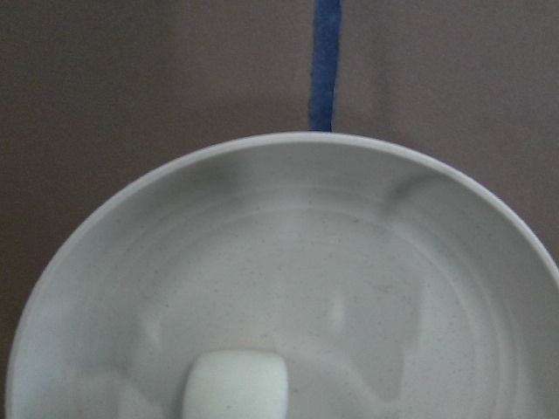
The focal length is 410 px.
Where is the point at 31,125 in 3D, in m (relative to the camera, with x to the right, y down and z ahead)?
(-0.090, -0.031, 0.146)

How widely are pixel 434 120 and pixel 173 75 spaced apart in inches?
3.82

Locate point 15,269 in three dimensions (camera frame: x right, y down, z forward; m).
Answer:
(-0.100, 0.022, 0.154)

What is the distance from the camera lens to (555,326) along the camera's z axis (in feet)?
0.465

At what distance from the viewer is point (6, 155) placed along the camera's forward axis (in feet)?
0.482

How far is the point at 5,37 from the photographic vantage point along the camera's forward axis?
0.461ft

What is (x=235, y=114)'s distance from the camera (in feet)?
0.487

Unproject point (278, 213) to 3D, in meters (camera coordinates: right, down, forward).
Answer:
(-0.001, 0.001, 0.149)

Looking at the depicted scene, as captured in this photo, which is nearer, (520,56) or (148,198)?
(148,198)

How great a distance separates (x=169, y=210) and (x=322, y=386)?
92mm

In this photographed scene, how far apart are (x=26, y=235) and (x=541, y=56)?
7.99 inches

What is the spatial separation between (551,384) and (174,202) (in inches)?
5.99

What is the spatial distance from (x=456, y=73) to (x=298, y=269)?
9.3 cm

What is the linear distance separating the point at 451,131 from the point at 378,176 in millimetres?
41

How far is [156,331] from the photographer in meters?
0.155

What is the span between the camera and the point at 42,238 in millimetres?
152

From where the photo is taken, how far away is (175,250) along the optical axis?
0.148 meters

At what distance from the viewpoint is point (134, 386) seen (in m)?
0.158

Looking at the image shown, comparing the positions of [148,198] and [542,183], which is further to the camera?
[542,183]

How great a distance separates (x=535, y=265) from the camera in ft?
0.443

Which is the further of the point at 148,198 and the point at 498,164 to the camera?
the point at 498,164
